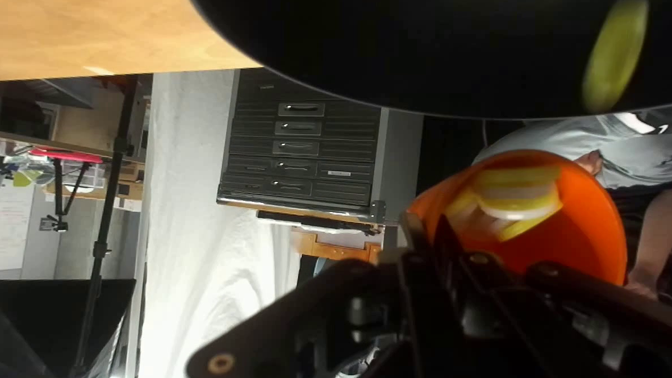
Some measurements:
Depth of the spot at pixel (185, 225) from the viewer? 207 cm from the camera.
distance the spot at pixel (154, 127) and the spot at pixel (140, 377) roughly 114 cm
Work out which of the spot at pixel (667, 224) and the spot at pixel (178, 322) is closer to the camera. The spot at pixel (667, 224) is closer to the camera.
